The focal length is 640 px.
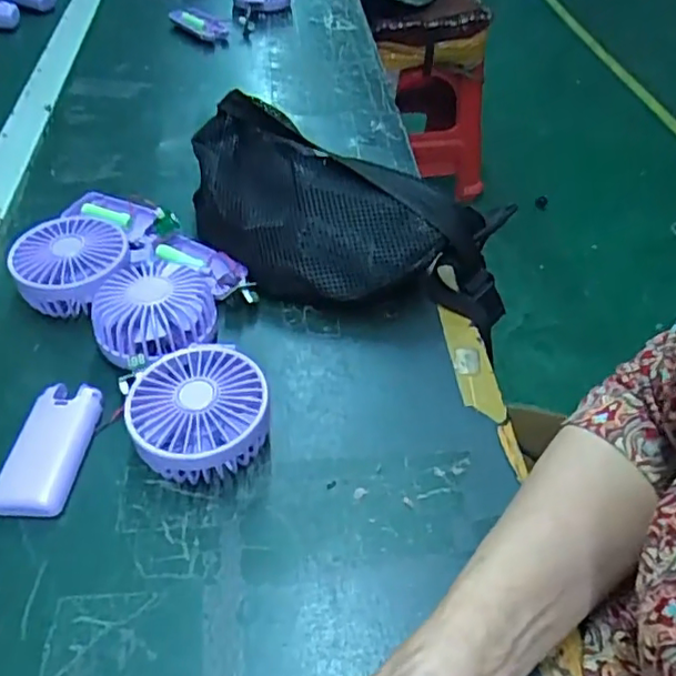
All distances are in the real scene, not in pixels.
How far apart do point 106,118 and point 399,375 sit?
0.475 meters

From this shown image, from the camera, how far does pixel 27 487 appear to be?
399 mm

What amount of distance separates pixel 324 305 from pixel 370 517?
0.181 m

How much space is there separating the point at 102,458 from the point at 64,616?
0.323 feet

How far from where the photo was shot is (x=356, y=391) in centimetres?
47.0

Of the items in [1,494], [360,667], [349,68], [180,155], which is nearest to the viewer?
[360,667]

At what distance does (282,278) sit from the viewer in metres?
0.516

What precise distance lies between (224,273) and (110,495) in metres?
0.199

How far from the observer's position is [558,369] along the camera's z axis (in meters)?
1.579

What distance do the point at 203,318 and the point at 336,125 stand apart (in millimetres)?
356

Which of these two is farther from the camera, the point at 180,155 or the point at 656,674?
the point at 180,155

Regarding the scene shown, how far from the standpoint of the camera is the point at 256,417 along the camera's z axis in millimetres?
404

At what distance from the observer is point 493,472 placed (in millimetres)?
421

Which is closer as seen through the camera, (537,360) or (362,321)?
(362,321)

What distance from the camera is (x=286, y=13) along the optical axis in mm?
1002

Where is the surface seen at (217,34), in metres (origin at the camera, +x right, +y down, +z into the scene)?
(-0.175, -0.439, 0.924)

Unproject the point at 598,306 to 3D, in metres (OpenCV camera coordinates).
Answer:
(0.711, -0.086, 1.732)

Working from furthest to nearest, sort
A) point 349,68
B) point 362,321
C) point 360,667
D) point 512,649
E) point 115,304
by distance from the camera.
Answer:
point 349,68, point 362,321, point 115,304, point 360,667, point 512,649

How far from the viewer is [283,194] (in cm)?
54.5

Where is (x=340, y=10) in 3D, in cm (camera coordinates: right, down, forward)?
(0.4, -53.8, 104.0)

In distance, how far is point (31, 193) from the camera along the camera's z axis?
25.17 inches

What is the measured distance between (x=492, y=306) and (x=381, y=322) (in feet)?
0.361

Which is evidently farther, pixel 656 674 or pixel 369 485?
pixel 369 485
